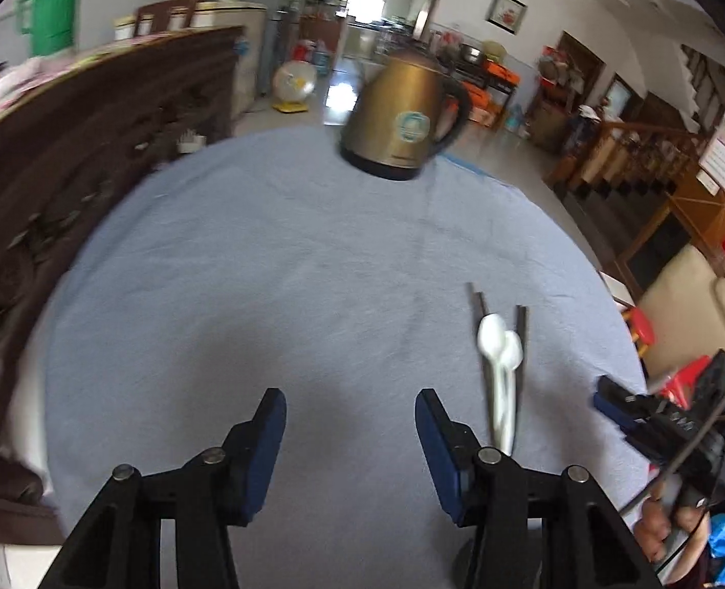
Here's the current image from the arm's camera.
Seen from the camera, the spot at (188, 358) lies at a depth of 9 inches.
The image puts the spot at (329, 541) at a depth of 7 inches.
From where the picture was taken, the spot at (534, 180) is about 103 inches away.
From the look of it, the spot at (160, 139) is 16 inches from the camera.
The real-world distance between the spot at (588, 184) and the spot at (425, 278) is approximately 126 inches.
